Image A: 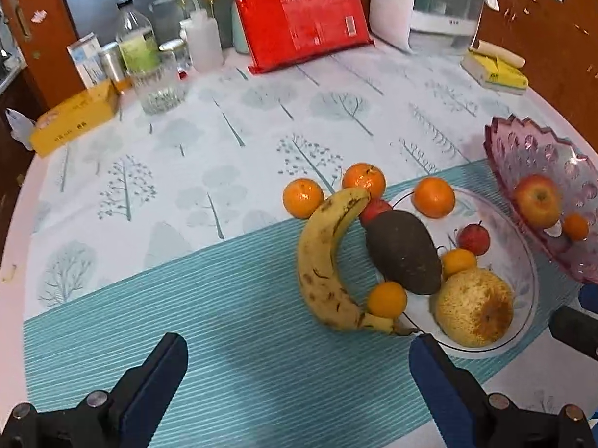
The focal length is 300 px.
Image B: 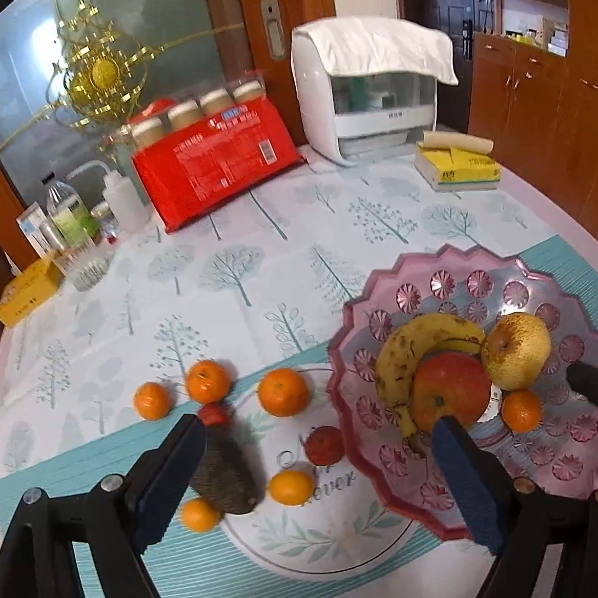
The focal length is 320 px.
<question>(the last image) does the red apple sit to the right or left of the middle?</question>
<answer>right</answer>
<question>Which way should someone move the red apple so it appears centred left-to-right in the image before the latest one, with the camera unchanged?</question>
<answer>left</answer>
